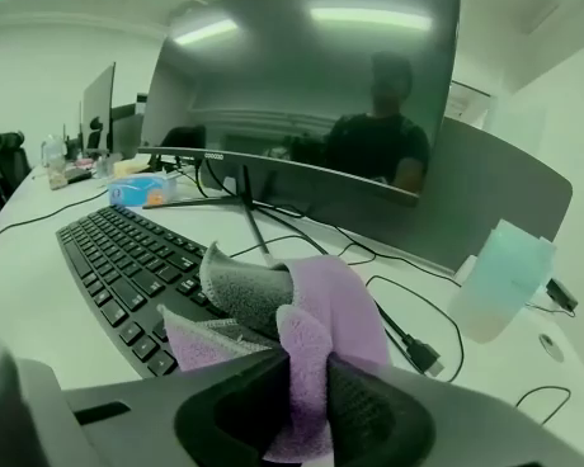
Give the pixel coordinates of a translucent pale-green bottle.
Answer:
(507,279)

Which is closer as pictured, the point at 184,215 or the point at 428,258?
the point at 428,258

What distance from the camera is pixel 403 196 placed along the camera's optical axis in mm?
208

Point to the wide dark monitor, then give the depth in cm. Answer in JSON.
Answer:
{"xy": [318, 81], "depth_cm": 22.9}

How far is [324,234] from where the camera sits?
1.234 feet

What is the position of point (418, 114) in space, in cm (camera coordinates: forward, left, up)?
(18.5, -14.3, 14.5)

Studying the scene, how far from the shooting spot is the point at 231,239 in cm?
30.9

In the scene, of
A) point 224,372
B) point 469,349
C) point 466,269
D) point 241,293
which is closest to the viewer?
point 224,372

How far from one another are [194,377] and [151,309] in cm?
10.7

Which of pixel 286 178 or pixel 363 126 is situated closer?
pixel 363 126

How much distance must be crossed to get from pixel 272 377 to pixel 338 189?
0.34m

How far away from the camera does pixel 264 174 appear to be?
43.8 cm

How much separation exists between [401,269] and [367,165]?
0.19m

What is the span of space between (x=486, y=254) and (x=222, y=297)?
0.28 metres

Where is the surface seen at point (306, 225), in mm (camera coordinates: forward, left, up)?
(404, -30, 17)

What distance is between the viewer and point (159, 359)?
0.10m

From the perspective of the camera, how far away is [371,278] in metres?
0.26

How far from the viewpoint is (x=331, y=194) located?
1.230 feet

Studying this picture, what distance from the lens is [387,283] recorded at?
0.26 metres

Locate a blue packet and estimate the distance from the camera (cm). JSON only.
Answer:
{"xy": [139, 189], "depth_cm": 38.9}

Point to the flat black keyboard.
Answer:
[121,263]
